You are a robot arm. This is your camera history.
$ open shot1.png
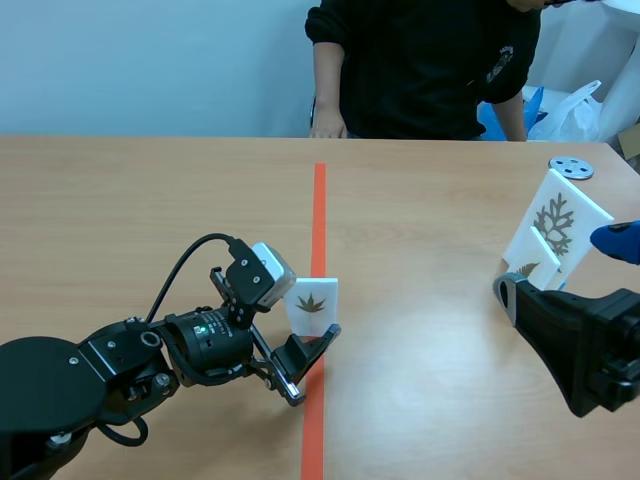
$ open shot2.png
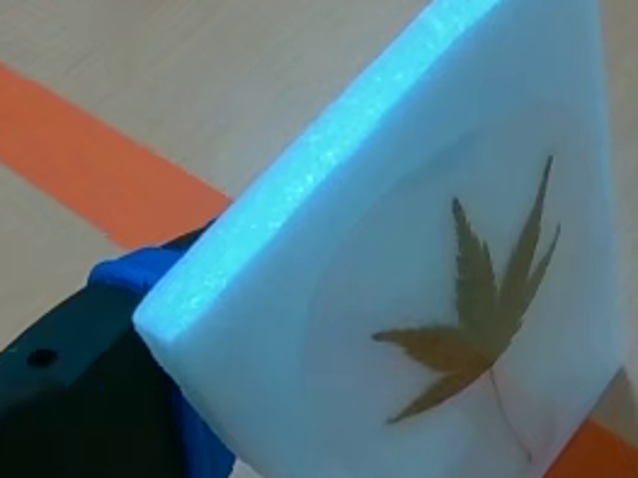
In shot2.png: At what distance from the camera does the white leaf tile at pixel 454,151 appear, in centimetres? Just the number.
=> 8.8
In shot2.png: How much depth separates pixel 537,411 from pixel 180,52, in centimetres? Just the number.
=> 8.6
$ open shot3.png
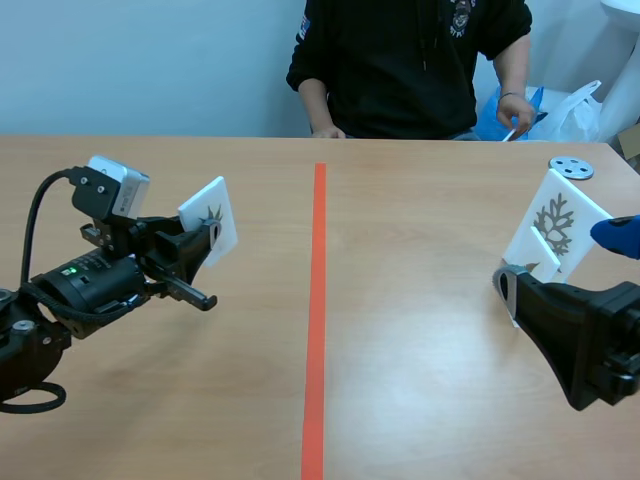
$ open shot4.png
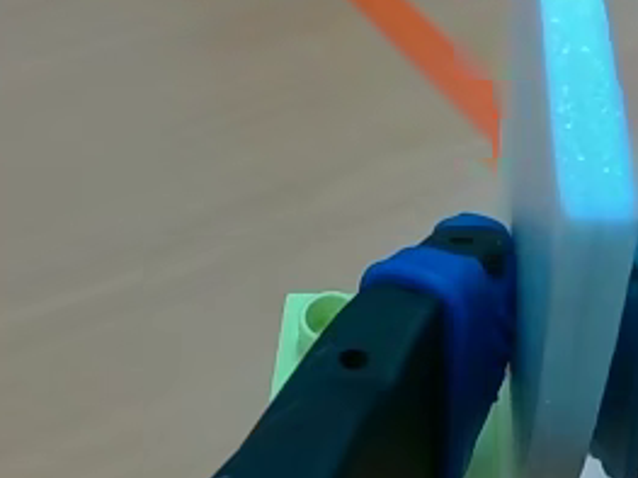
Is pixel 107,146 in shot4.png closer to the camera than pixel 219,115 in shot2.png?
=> No.
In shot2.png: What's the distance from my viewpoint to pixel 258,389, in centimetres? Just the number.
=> 8.3
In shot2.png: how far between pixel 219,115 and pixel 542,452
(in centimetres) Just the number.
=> 10.1
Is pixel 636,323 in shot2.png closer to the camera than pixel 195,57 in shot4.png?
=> Yes.
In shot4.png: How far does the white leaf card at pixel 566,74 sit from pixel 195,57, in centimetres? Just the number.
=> 29.0
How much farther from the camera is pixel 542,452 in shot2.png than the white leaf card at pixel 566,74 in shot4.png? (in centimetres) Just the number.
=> 5.8
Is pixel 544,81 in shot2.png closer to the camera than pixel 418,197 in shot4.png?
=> Yes.
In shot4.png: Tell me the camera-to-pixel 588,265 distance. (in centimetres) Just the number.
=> 7.6
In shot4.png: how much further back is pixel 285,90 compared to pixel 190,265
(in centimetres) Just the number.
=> 5.1
